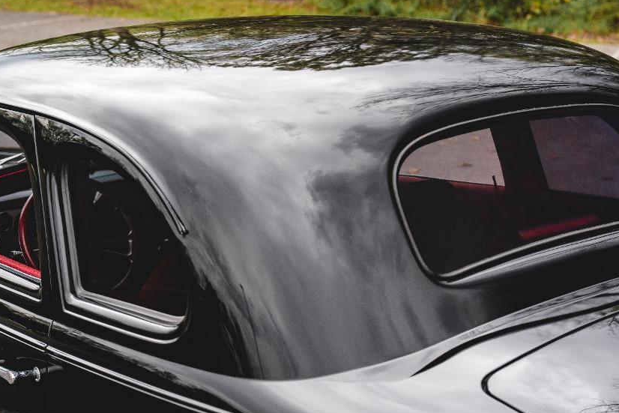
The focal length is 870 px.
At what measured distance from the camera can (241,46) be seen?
2.32 metres

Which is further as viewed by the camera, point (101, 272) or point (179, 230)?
point (101, 272)

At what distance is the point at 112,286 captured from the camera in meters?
2.14

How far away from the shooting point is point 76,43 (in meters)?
2.55

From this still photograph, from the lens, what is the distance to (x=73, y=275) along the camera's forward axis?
207 centimetres

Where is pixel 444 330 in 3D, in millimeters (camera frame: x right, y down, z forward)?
(267, 245, 1712)

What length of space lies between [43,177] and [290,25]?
0.92 meters

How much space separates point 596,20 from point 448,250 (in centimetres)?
1688

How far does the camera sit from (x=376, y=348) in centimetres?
165

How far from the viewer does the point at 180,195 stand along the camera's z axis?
1.77m

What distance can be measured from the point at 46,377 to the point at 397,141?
984mm

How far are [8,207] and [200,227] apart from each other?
1613mm

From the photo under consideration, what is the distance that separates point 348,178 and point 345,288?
234 millimetres

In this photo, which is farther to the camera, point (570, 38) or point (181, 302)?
point (570, 38)

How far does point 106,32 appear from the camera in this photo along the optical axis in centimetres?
274

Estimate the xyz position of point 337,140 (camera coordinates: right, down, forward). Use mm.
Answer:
(59, -138, 1820)

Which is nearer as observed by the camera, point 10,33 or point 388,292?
point 388,292

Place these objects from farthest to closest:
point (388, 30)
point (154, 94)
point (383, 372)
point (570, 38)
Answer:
point (570, 38) → point (388, 30) → point (154, 94) → point (383, 372)

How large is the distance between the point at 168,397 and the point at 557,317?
2.65 feet

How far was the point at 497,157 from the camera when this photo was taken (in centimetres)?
251

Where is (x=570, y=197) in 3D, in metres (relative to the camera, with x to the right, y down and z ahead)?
(0.73, -0.03, 2.41)

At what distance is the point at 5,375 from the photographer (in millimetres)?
2125

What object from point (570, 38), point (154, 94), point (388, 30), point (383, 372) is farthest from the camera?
point (570, 38)
